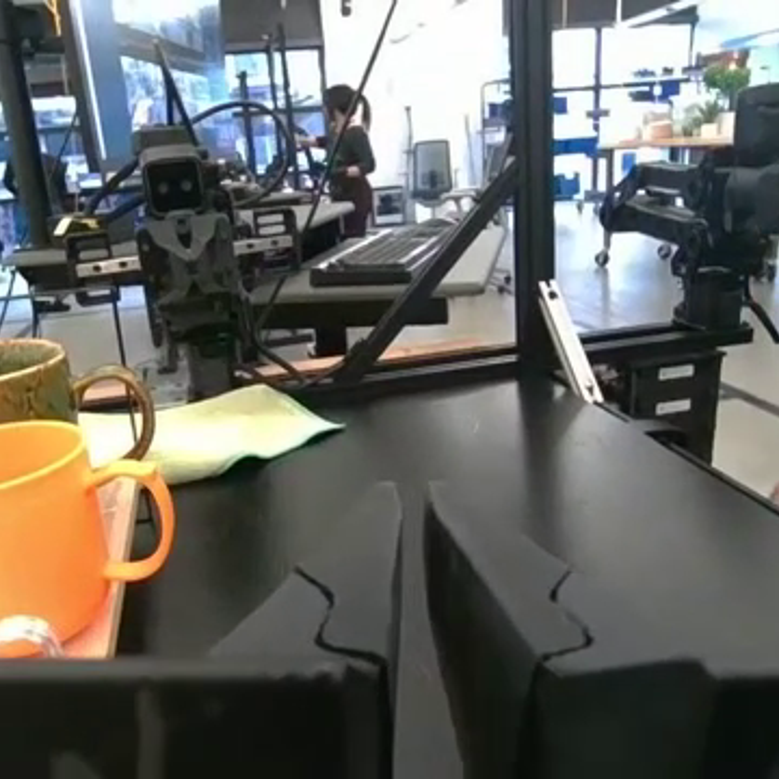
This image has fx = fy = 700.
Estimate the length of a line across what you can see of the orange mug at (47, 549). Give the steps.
Real size ≈ 10.5 cm
Edge pixels: (1, 425), (77, 630)
Apparent size = √((77 - 1)² + (630 - 425)²) = 219 px
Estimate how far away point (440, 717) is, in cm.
31.9
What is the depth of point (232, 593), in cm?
42.2
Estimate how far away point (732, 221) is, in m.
0.727
